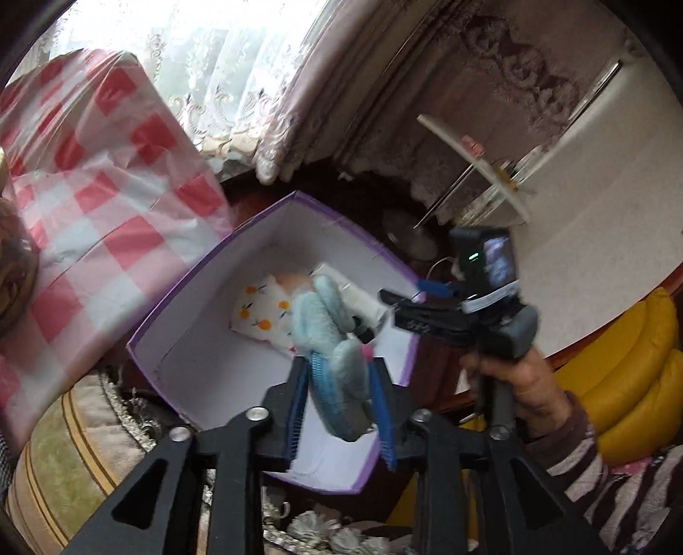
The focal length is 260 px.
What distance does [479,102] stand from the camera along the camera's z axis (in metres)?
1.07

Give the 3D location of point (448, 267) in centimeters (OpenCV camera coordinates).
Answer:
(71.6, -17.1, 157.8)

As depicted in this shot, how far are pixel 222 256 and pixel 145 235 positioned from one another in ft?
0.31

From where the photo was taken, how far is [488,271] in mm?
196

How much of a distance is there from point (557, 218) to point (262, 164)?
1.47 m

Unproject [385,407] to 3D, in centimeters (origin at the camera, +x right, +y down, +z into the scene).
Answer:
(1.7, 3.9, 8.5)

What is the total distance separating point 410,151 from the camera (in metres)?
1.51

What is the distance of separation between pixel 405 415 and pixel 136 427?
0.593 feet

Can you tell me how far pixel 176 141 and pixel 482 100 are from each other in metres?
1.63

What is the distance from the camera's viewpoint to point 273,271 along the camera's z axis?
0.41m

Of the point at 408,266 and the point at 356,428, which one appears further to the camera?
the point at 408,266

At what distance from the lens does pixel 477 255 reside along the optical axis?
197 mm

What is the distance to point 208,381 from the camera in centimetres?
28.2

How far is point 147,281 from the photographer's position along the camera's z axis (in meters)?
0.21

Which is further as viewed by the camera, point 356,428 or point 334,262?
point 334,262

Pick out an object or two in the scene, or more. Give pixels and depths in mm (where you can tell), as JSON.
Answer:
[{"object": "pale blue fuzzy sock", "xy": [330, 326], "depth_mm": 123}, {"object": "yellow cushion", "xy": [631, 376]}, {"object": "purple-rimmed white box", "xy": [192, 273], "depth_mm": 230}, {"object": "red-checked plastic cloth", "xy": [106, 192]}]

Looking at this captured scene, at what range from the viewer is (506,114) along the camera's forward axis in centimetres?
103.3
